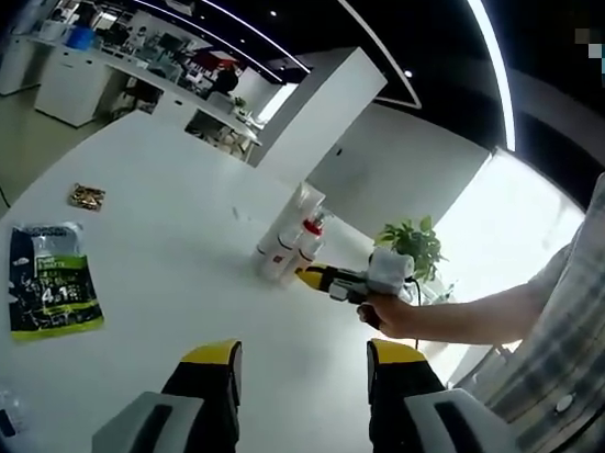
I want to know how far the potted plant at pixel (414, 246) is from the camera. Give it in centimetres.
Around 104.9 centimetres
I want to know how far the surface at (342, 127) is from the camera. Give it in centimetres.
Around 282.0 centimetres
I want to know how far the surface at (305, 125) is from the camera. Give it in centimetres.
Around 263.9 centimetres
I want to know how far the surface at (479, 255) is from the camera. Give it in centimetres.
Around 190.6 centimetres
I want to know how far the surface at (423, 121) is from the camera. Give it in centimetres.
Around 278.9 centimetres
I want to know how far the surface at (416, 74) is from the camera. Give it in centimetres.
Around 225.7 centimetres
